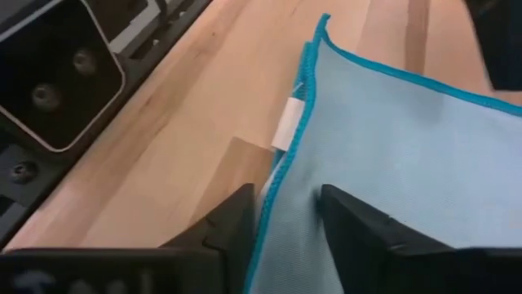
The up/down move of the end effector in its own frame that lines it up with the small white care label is 1.0 inches up.
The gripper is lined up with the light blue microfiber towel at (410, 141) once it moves 2.6 inches to the right and 0.5 inches up.
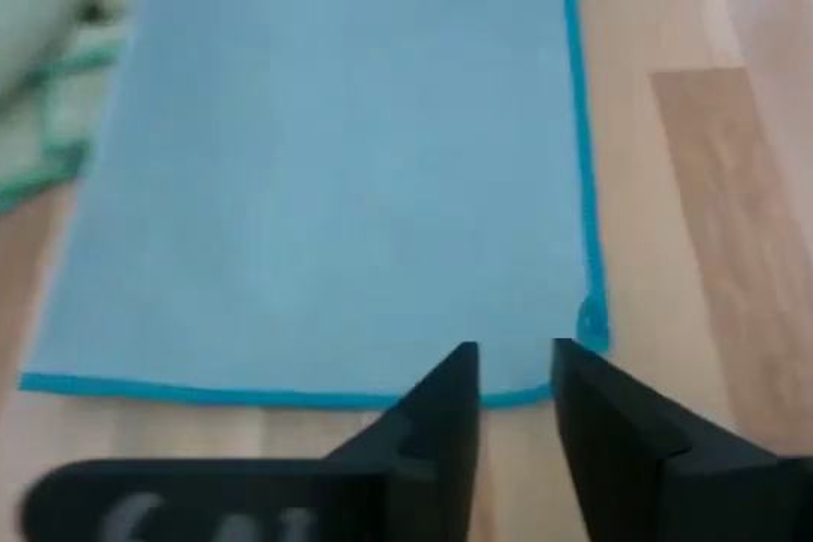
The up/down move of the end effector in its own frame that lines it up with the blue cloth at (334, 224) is 0.3 inches up.
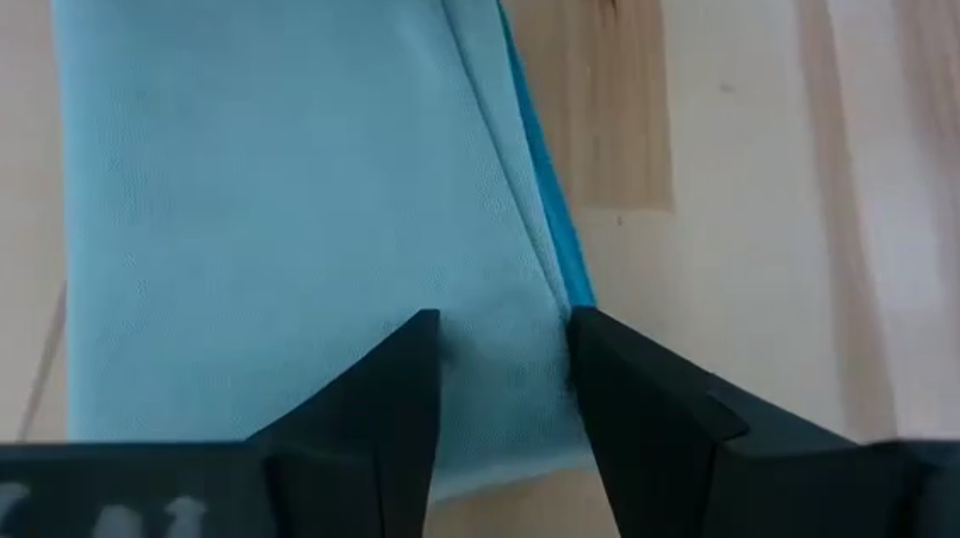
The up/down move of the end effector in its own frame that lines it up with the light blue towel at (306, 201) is 0.9 inches up.
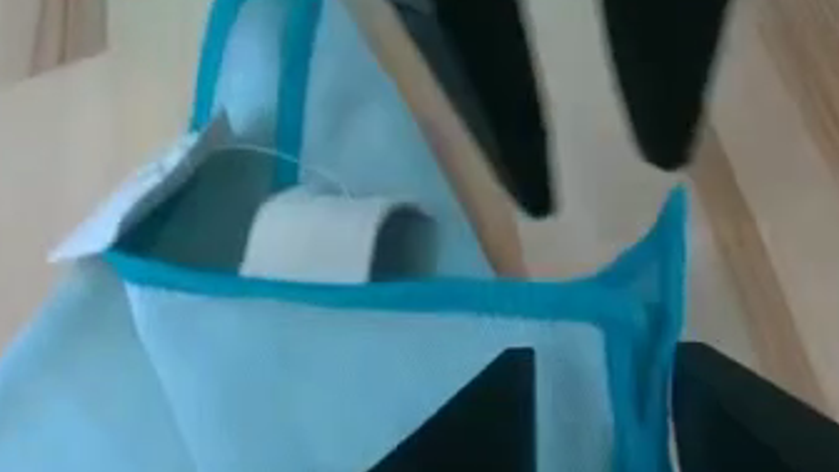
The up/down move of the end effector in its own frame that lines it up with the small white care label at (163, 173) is 0.4 inches up.
